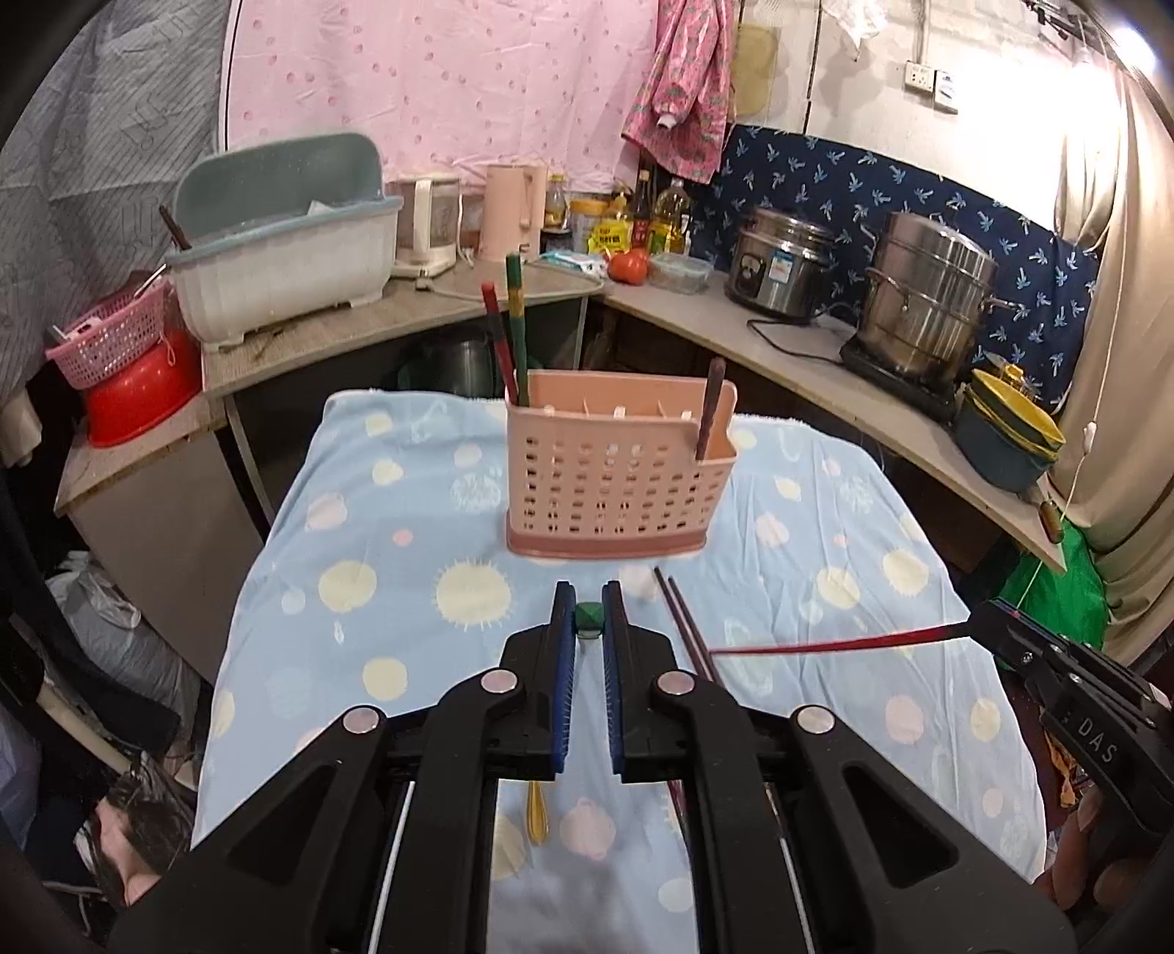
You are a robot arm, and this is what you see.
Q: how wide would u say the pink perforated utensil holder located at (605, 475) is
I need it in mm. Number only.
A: 179
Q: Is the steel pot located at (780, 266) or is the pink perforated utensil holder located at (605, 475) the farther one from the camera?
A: steel pot
